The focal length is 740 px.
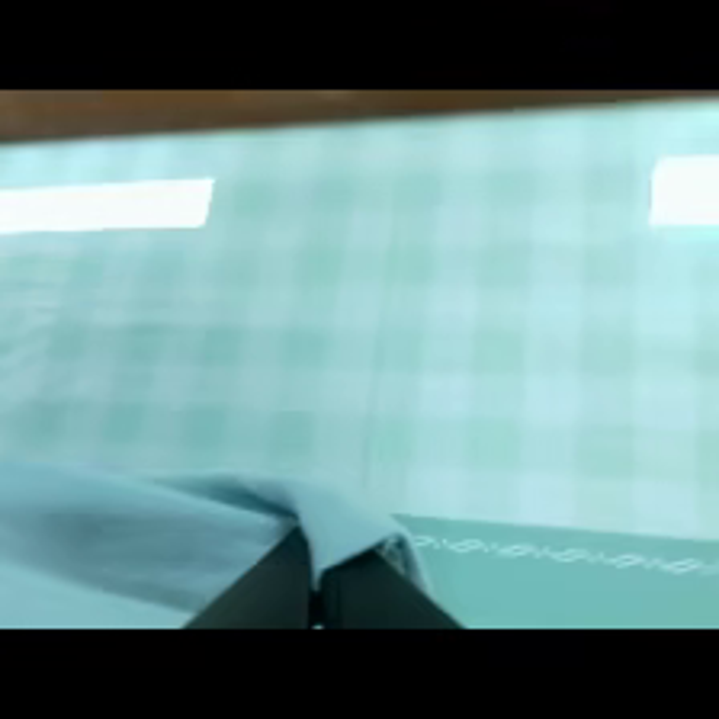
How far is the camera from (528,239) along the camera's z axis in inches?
24.09

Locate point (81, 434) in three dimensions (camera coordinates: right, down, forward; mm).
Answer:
(-205, 32, 656)

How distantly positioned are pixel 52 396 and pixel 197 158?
0.903 feet

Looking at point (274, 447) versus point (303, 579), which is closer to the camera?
point (303, 579)

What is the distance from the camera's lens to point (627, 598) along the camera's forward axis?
0.49 meters

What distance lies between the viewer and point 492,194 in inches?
25.00

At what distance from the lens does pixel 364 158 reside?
26.92 inches

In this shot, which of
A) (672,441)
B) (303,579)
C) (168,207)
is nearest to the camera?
(303,579)

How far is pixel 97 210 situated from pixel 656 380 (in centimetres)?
54.2

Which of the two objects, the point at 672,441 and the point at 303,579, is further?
the point at 672,441

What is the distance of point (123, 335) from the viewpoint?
0.68 meters

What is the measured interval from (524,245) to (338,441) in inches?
8.84

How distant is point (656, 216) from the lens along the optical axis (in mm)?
589

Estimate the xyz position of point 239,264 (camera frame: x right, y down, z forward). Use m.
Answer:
(-0.067, -0.124, 0.679)

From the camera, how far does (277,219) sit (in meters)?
0.68

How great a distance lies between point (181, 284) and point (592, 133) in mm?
385

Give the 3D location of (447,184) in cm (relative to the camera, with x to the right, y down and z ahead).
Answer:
(12.0, -19.0, 65.0)

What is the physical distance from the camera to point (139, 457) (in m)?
0.63

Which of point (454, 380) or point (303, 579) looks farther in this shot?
point (454, 380)

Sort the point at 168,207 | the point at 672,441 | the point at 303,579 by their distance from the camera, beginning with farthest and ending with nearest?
the point at 168,207, the point at 672,441, the point at 303,579

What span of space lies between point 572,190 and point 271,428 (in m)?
0.32

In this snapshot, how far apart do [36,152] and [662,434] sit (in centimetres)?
67.9

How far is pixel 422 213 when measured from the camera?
647 millimetres
